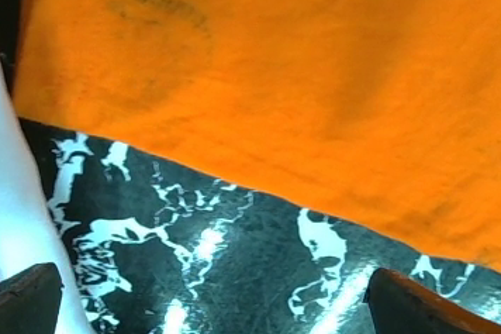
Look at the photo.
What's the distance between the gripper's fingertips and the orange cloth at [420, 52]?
It measures 3.6 inches.
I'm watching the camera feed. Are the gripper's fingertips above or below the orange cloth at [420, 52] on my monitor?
The gripper's fingertips appear below the orange cloth at [420, 52] in the picture.
